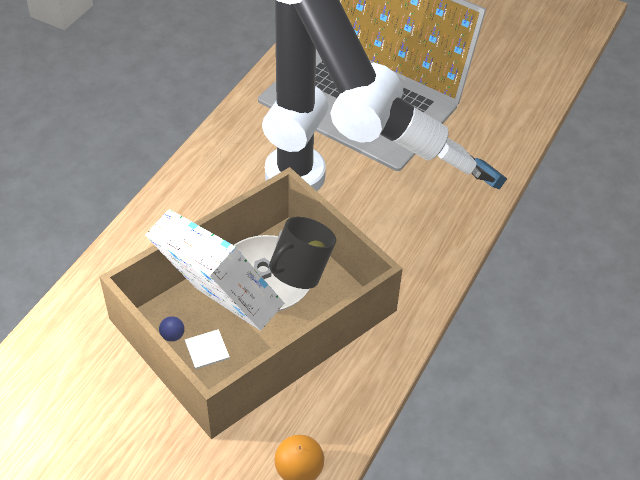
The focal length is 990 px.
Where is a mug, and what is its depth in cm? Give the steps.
Pixel: (301, 256)
Edges: (288, 284), (315, 220)
Apparent size = sqrt((315 - 288)**2 + (284 - 220)**2) = 69 px
True size ~ 12.5 cm
Distance = focal length * true size / apparent size = 990 * 12.5 / 69 = 179.3 cm
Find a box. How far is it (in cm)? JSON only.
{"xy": [215, 268], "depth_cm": 148.4}
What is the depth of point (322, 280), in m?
1.773
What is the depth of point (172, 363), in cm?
152.5
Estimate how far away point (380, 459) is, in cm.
233.9
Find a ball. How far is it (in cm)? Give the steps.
Pixel: (171, 329)
Edges: (162, 320), (180, 337)
Apparent size = sqrt((180 - 162)**2 + (337 - 320)**2) = 25 px
True size ~ 4.2 cm
Distance = focal length * true size / apparent size = 990 * 4.2 / 25 = 166.3 cm
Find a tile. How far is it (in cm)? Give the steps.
Pixel: (207, 349)
Edges: (190, 354), (223, 343)
Apparent size = sqrt((223 - 190)**2 + (354 - 343)**2) = 35 px
True size ~ 5.8 cm
Distance = focal length * true size / apparent size = 990 * 5.8 / 35 = 164.1 cm
